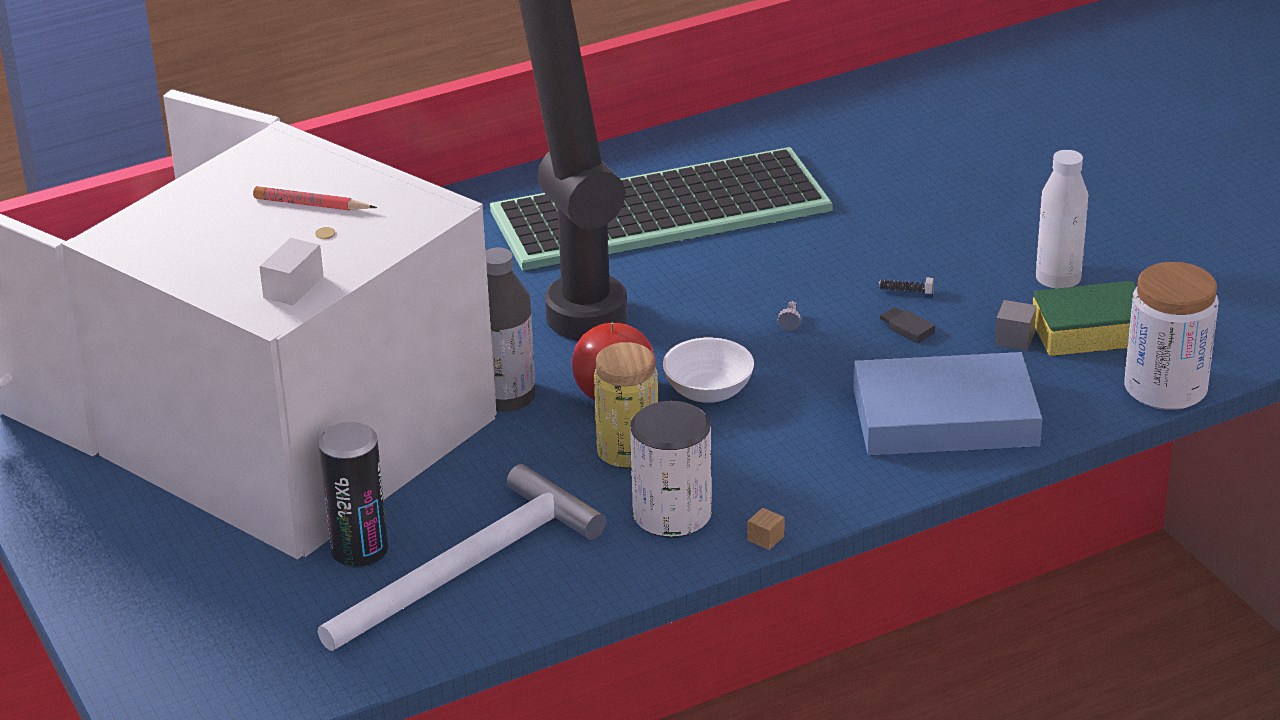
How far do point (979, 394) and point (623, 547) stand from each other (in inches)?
15.56

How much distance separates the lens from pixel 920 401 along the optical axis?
8.357 ft

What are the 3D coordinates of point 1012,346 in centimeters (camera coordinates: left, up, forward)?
(-38.2, 1.4, 267.8)

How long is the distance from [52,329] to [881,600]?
154.8 centimetres

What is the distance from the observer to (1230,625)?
3732mm

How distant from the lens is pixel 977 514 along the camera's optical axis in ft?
12.132

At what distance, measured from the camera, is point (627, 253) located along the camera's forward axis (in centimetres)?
284.4

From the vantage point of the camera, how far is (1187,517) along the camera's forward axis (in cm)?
384.6

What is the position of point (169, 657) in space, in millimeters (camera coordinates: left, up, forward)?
(417, -264, 2316)

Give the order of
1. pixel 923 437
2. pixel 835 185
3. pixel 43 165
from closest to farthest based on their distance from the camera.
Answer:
pixel 923 437, pixel 835 185, pixel 43 165

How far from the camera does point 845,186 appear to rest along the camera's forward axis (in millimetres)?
2949

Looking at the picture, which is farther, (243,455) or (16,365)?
(16,365)

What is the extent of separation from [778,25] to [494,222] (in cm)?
44.3

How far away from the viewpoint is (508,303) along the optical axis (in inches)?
100.13

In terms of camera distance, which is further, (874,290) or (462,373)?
(874,290)

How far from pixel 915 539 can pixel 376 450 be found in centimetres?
145.8

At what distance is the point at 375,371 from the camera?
7.925 feet
